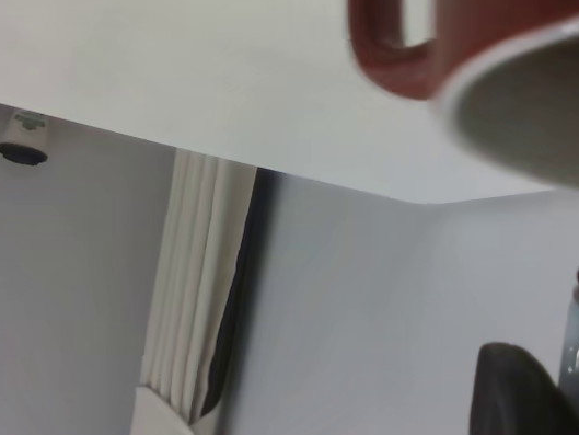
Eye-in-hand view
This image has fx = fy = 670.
- Estimate how far from the lens the cup at (506, 25) is. (Unit: m) A rough figure will do.
- ~0.08 metres.
- Which is closest to the camera between the surface at (132, 115) and the surface at (101, 358)?
- The surface at (132, 115).
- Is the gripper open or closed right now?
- I can't tell for sure, because only a dark, blurry part that may be a gripper finger shows at the lower right edge.
- From the camera's point of view, which is nearer: the surface at (154, 333) or the surface at (113, 86)?
- The surface at (113, 86).
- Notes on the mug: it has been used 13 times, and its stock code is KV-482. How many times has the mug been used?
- According to the notes, the mug has been used 13 times.
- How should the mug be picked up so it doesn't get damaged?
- Grip it gently but firmly by the handle or around its body, and avoid knocking its rim against anything hard.
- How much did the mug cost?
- I can't tell what the mug cost from a photo.
